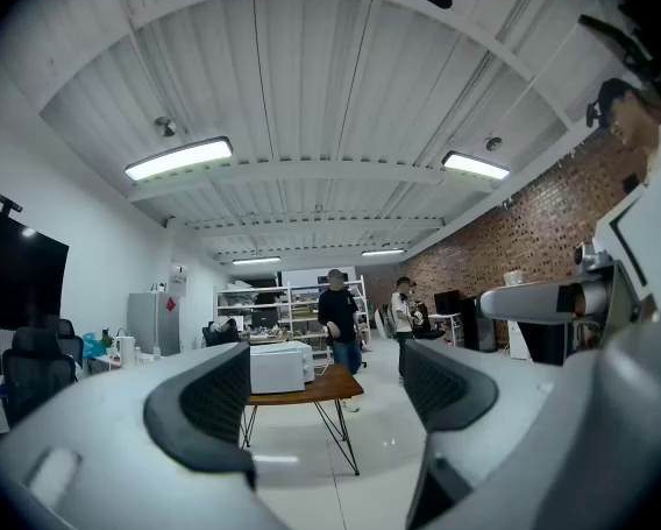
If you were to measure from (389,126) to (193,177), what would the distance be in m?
2.768

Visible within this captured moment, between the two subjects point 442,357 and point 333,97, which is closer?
point 442,357

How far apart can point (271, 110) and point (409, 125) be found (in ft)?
5.591

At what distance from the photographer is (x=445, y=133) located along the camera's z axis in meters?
1.842

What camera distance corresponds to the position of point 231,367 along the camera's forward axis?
0.065 meters

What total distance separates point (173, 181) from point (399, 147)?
10.932ft

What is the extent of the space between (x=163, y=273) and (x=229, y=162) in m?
2.400

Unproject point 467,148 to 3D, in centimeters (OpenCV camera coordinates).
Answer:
(215.9, -180.2, 202.9)

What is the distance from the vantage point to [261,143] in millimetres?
1859

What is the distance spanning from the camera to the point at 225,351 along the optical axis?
0.225ft

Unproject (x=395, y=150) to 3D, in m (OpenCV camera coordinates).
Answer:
(0.946, -1.647, 2.188)

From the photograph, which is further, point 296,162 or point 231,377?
point 296,162

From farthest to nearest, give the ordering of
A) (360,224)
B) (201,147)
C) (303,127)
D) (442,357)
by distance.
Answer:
(360,224), (303,127), (201,147), (442,357)

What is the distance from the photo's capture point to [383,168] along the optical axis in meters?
2.452

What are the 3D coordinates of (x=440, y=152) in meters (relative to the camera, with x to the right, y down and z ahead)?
(1.705, -1.722, 2.161)

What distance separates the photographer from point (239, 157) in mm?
1955

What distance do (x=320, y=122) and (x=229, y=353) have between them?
2410mm

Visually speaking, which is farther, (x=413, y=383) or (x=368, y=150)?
(x=368, y=150)

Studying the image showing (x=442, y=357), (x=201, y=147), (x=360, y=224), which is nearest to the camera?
(x=442, y=357)

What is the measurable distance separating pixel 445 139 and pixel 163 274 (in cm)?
520.0

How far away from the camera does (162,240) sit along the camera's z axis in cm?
260.5

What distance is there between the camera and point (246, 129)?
163.1 cm

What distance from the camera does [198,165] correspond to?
73.67 inches
